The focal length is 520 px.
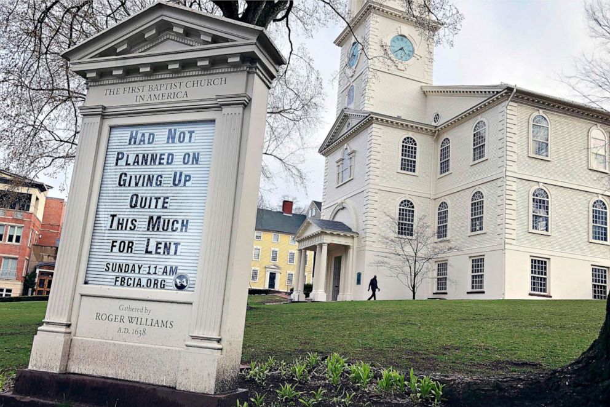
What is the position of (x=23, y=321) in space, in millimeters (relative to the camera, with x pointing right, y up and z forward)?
(-7656, -3221, 14195)

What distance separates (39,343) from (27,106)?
9.21 metres

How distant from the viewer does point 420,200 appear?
30547 mm

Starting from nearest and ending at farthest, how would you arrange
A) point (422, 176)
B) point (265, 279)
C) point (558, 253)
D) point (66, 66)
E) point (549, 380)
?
point (549, 380) → point (66, 66) → point (558, 253) → point (422, 176) → point (265, 279)

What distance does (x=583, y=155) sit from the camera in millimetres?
26562

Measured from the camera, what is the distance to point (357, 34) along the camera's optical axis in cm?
3578

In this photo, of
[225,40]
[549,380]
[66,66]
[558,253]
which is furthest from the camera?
[558,253]

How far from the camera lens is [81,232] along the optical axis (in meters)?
6.52

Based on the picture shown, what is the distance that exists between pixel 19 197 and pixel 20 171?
11.3 feet

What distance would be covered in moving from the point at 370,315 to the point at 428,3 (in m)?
8.67

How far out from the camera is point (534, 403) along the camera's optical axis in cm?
510

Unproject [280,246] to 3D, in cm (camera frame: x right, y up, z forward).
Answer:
(-323, -554, 6756)

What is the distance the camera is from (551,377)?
534cm

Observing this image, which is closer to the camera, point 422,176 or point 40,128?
point 40,128

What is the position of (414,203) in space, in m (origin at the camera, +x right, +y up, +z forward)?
(6.36, -0.02, 30.39)

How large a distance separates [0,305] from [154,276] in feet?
64.9

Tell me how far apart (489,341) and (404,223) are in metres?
21.0

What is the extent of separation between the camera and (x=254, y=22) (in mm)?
10828

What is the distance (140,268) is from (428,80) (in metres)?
30.8

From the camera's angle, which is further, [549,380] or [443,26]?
[443,26]

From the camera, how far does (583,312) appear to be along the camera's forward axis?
1394cm

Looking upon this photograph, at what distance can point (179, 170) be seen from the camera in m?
6.40

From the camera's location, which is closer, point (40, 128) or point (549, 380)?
point (549, 380)
